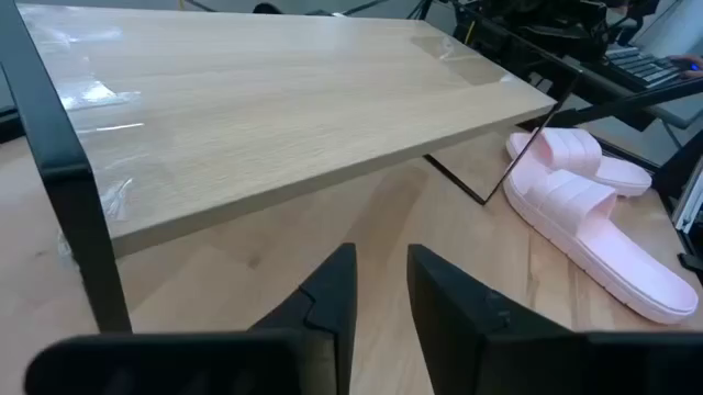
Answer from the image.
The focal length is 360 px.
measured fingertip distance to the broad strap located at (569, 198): 15.3 in
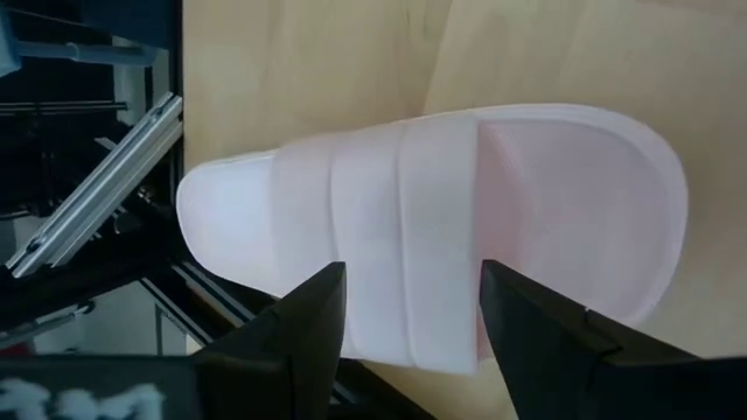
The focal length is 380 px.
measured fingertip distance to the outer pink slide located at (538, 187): 2.1 in
